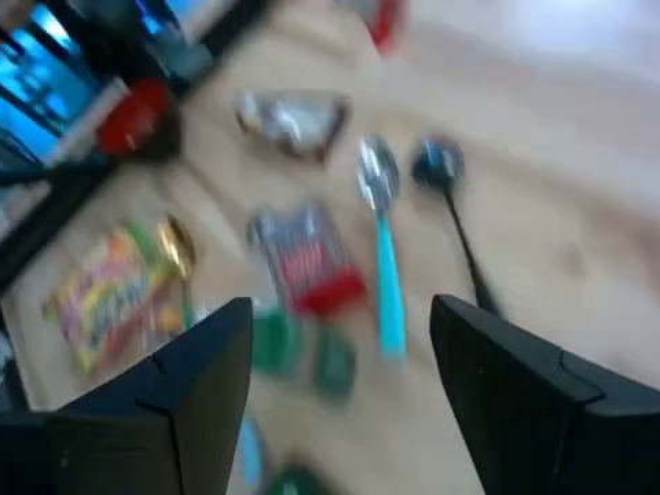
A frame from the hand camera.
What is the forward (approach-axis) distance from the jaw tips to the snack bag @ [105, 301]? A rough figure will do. 30 cm forward.
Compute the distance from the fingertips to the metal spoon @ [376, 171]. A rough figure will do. 31 cm from the fingertips.
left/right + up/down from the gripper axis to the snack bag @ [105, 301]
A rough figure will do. Shift 21 cm left and 15 cm down.
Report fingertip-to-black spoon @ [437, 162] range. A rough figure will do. About 30 cm straight-line.
